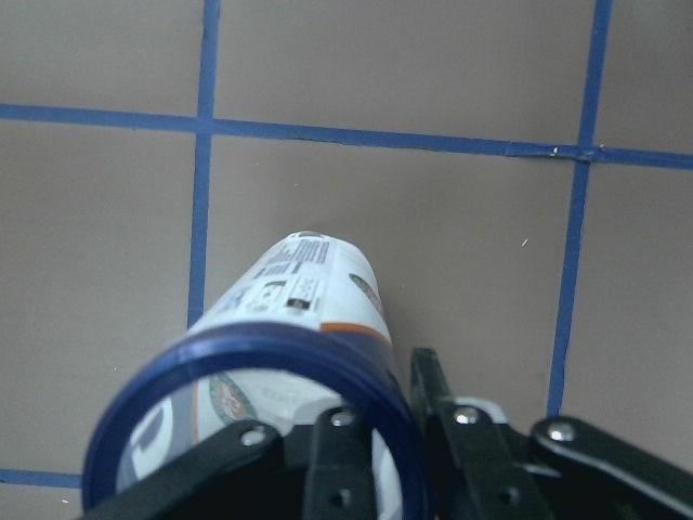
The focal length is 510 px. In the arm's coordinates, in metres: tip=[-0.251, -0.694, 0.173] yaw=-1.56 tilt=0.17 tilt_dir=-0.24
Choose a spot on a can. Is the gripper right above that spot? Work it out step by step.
Can: at (295, 343)
Spot straight below the gripper: (391, 381)
Gap right in the picture ≈ -0.027 m
Gap up in the picture ≈ 0.020 m
Picture right, in the arm's axes = (cos(yaw), sin(yaw)) = (cos(-1.56), sin(-1.56)) = (0.011, -1.000)
Picture up, in the arm's axes = (-sin(yaw), cos(yaw)) = (1.000, 0.011)
Move = gap right × picture right + gap up × picture up = -0.027 × (0.011, -1.000) + 0.020 × (1.000, 0.011) = (0.020, 0.027) m
New position = tip + move = (-0.251, -0.694) + (0.020, 0.027) = (-0.231, -0.667) m
Length of the move = √(0.020² + 0.027²) = 0.034 m
Lined up (within 0.02 m)? 0.034 ≥ 0.02, so no
